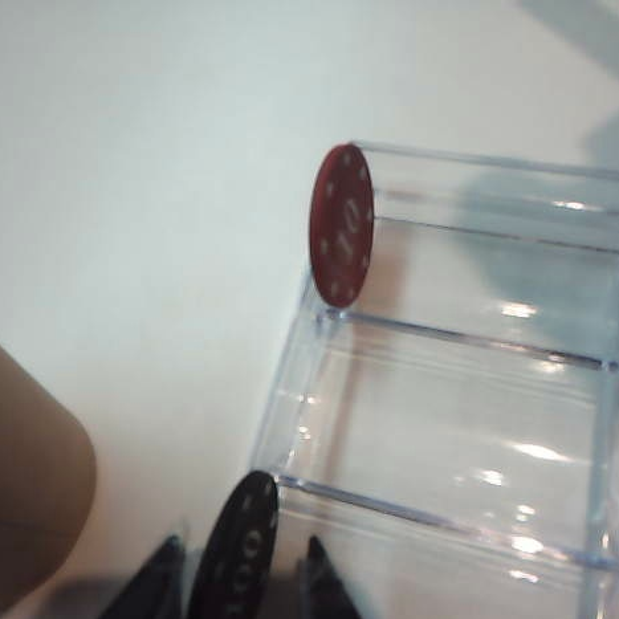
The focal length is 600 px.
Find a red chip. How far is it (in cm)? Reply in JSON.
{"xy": [343, 202], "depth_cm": 13.8}
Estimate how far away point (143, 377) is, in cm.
15.6
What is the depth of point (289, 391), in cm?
14.9
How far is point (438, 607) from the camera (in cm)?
12.4
